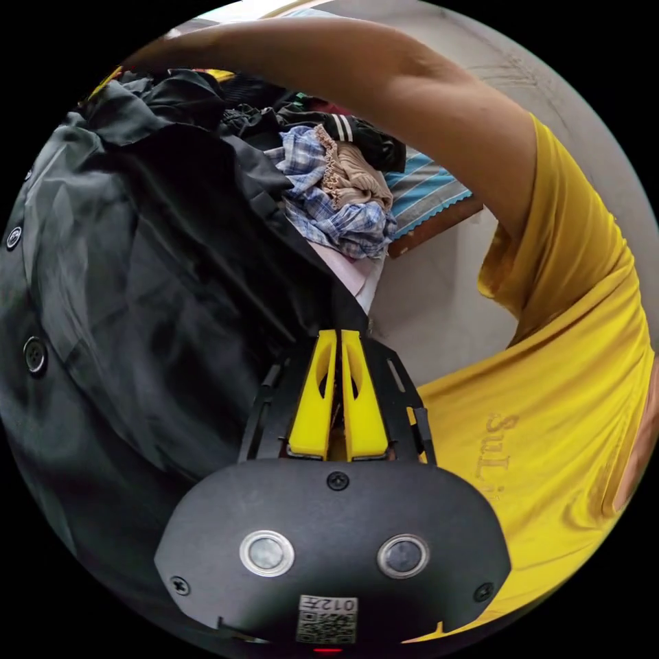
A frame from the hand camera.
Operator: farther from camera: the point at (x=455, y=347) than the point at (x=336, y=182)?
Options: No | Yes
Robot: Yes
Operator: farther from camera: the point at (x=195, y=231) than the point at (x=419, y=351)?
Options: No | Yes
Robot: No
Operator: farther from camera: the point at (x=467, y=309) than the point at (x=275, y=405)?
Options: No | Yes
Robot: Yes
